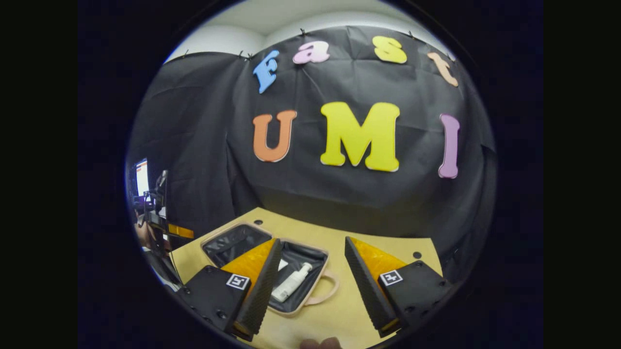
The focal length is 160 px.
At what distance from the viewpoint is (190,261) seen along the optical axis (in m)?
0.45

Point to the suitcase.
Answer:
(311, 286)

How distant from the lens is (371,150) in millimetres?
645

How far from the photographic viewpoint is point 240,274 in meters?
0.08

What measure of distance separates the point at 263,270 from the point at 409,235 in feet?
2.67

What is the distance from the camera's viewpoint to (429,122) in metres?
0.48

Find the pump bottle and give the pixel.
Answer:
(291,285)

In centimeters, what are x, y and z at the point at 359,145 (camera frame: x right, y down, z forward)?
(22.8, -22.2, 66.4)

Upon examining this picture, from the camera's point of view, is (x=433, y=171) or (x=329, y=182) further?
(x=329, y=182)

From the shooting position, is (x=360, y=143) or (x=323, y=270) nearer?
(x=323, y=270)

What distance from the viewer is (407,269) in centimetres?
7.2

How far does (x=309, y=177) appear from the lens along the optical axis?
0.81m

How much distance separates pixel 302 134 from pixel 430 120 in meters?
0.62

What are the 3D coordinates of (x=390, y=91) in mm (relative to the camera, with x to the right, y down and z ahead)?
(370, -498, 520)

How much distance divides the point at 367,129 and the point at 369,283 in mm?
698

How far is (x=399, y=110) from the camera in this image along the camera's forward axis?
53.2cm

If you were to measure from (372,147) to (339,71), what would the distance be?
481 millimetres

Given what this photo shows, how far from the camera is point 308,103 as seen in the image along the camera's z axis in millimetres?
705
